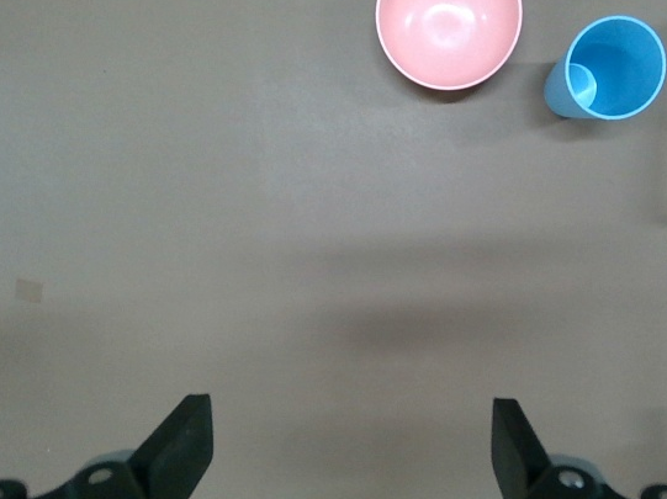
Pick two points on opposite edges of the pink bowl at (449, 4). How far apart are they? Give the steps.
Actual size ≈ 13.6 cm
Edges: (376, 13), (522, 13)
Size in the image = 522 − 376 = 146 px
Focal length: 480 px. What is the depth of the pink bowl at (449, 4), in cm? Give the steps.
Depth = focal length × actual size / size in the image = 480 × 13.6 / 146 = 44.7 cm
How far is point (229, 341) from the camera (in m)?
0.538
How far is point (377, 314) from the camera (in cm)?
53.1
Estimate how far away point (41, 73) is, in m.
0.507
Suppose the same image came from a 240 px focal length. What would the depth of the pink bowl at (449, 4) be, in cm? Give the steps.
Depth = focal length × actual size / size in the image = 240 × 13.6 / 146 = 22.4 cm
